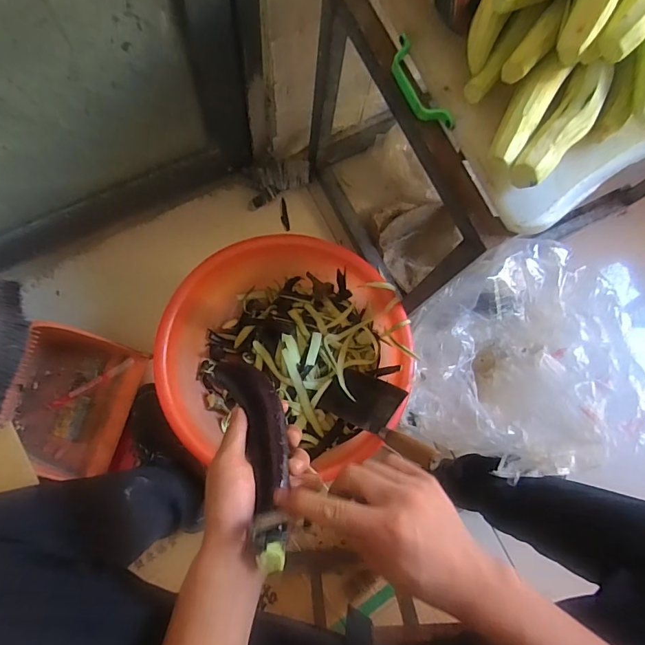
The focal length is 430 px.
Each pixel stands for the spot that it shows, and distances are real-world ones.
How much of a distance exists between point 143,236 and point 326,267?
1.365ft

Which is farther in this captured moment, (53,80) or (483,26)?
(53,80)

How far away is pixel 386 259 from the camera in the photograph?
2.973ft

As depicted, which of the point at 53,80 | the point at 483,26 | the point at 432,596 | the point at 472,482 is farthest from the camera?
the point at 472,482

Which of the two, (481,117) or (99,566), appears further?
(481,117)

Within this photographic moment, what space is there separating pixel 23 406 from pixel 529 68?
940mm

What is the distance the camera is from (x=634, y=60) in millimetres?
502

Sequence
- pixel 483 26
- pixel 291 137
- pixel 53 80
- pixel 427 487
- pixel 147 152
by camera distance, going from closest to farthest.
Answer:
pixel 427 487
pixel 483 26
pixel 53 80
pixel 147 152
pixel 291 137

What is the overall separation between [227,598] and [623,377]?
67.8cm

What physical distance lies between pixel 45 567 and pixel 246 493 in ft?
0.609

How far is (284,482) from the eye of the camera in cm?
34.7

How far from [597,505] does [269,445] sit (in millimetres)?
482

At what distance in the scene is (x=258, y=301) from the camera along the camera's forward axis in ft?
2.842

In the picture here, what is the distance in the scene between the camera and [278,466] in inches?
14.00

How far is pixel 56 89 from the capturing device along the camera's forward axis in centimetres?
58.7

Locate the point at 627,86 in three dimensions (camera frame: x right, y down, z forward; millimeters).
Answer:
(333, -253, 511)

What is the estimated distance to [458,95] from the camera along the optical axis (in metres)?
0.528

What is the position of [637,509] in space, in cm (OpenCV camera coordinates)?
(39.9, 24.0, 53.5)

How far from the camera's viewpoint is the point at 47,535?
1.154 ft

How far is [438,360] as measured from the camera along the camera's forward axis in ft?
2.660

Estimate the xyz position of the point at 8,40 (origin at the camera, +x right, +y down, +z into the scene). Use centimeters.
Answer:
(-35.4, -31.4, 50.5)

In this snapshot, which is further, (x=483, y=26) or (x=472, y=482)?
(x=472, y=482)

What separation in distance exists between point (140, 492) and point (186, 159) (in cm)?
61.9
